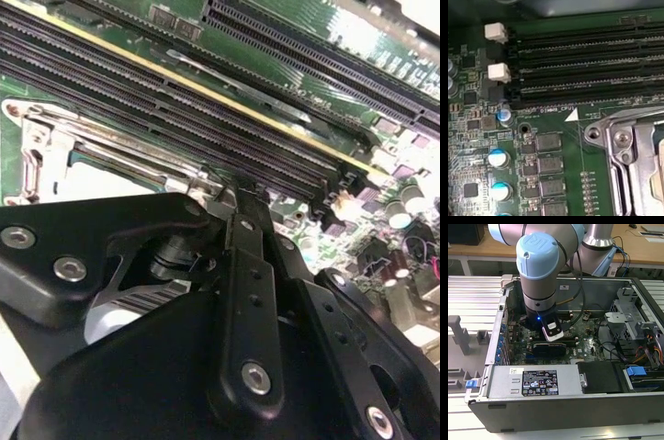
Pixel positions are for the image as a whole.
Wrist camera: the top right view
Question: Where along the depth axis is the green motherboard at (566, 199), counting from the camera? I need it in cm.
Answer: 16.9 centimeters.

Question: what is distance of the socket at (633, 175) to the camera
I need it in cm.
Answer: 16.5 centimeters.

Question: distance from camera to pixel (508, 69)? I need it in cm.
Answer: 17.1 centimeters.

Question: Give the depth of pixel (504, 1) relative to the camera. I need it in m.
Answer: 0.177 meters.

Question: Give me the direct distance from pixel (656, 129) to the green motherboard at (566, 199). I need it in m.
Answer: 0.052 meters.

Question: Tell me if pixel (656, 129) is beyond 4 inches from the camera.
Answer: Yes.

